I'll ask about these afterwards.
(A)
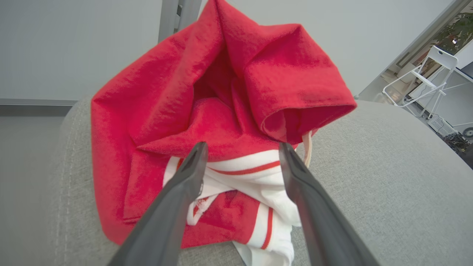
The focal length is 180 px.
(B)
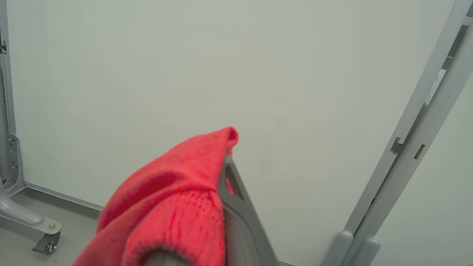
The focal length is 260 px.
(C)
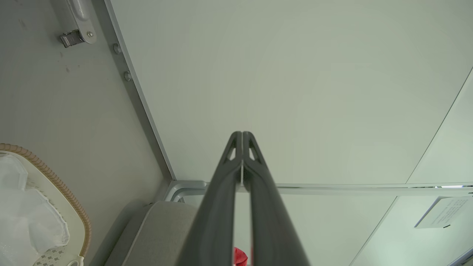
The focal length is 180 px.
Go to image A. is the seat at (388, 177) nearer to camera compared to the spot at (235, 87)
nope
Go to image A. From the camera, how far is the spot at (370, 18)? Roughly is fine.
0.60 meters
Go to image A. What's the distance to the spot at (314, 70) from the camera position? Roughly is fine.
0.12 meters
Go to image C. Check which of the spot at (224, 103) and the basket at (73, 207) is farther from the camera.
the spot at (224, 103)
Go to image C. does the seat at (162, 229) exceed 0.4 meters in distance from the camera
yep
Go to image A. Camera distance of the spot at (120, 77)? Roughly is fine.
0.12 meters
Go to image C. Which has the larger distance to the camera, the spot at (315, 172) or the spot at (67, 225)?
the spot at (315, 172)
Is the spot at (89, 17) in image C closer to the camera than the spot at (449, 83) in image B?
yep
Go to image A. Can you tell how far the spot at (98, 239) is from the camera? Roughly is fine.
0.12 meters
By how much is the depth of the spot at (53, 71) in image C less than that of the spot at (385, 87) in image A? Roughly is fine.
2.10 meters
